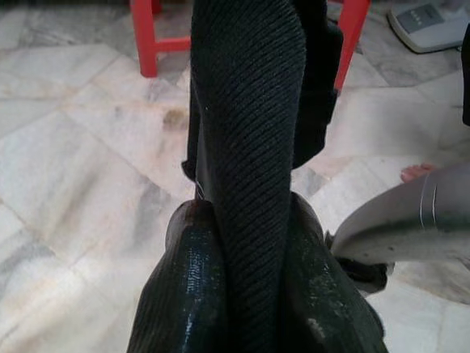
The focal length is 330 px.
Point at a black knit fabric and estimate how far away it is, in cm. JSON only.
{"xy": [247, 42], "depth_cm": 6.2}
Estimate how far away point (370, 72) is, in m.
1.08
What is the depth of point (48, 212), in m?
0.90
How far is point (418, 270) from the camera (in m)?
0.83
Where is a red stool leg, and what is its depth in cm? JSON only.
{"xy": [147, 36], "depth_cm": 99.4}
